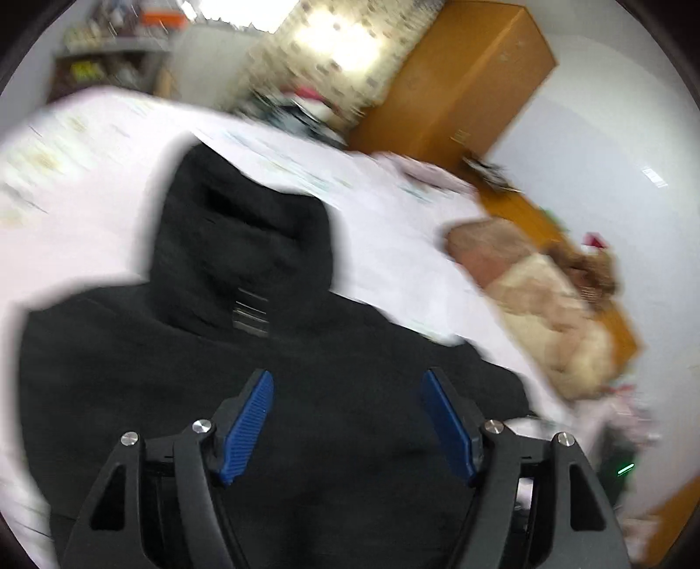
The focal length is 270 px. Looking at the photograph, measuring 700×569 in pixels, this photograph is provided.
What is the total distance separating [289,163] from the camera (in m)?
0.70

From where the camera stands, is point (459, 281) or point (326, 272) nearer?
point (326, 272)

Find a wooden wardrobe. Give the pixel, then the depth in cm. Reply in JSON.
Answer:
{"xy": [460, 88], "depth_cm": 98.3}

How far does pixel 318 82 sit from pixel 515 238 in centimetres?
159.2

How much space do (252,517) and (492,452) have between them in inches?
7.01

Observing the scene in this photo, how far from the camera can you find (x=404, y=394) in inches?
11.77

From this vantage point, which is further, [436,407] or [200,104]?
[200,104]

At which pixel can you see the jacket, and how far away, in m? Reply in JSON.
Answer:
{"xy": [306, 415], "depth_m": 0.215}

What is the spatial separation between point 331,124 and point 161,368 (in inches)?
69.51

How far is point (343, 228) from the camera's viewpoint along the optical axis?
580mm

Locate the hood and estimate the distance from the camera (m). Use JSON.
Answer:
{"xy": [245, 244], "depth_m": 0.325}

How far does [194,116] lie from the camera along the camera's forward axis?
63.5 centimetres

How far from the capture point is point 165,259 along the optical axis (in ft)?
0.78

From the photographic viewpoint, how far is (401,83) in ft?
4.30

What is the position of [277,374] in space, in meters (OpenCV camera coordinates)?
(-0.061, 0.066, 0.228)

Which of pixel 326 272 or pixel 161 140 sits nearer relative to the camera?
pixel 326 272

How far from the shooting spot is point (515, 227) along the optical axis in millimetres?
929

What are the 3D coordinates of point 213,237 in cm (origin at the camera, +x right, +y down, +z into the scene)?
(-16.1, -7.7, 29.5)

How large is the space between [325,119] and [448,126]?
746mm

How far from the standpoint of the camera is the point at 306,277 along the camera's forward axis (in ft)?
1.08
